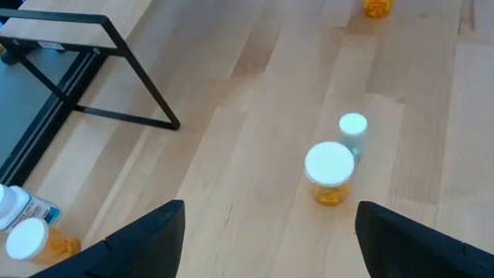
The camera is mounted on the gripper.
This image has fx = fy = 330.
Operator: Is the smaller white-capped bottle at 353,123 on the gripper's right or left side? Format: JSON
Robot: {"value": "right"}
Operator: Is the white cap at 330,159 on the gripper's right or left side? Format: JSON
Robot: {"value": "right"}
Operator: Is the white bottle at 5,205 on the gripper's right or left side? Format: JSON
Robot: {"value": "left"}
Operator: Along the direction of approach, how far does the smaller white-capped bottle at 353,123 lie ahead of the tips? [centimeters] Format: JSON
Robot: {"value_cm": 22.3}
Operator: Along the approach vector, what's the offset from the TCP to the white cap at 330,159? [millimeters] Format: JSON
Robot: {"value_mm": 195}
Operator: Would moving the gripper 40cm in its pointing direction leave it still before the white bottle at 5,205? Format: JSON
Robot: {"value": false}
